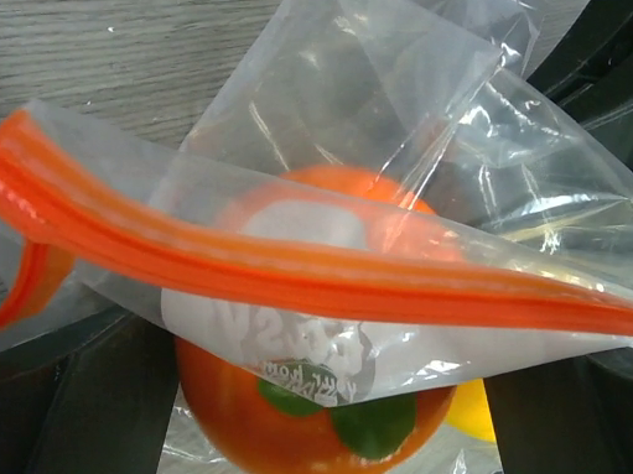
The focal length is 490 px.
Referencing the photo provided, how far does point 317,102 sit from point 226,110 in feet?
0.11

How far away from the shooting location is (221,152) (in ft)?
0.52

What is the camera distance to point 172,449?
0.520 ft

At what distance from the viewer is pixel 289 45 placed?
0.17 meters

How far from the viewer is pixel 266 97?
0.16m

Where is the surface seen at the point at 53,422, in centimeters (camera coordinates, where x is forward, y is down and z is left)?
(7.8, 2.9, 4.1)

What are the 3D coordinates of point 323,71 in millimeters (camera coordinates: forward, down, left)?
(173, -59, -3)

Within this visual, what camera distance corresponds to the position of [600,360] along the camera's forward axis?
80mm

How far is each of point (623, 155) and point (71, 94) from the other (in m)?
0.17

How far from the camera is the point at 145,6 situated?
0.454 ft

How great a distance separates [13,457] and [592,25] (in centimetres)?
18.0

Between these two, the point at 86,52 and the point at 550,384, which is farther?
the point at 86,52

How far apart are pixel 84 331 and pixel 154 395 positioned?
0.03m

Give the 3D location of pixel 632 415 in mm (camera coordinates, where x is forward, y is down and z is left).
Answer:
(67, 25, -45)

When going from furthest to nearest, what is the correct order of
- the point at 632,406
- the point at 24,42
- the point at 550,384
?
the point at 24,42, the point at 550,384, the point at 632,406

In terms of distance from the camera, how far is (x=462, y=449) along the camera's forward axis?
9.98 inches

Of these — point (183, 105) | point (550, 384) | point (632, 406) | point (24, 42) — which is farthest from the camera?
point (183, 105)

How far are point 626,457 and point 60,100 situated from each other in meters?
0.14

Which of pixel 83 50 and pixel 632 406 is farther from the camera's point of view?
pixel 83 50

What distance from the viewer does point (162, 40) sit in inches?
5.59

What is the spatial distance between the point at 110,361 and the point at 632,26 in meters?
0.17

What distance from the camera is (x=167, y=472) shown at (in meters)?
0.16
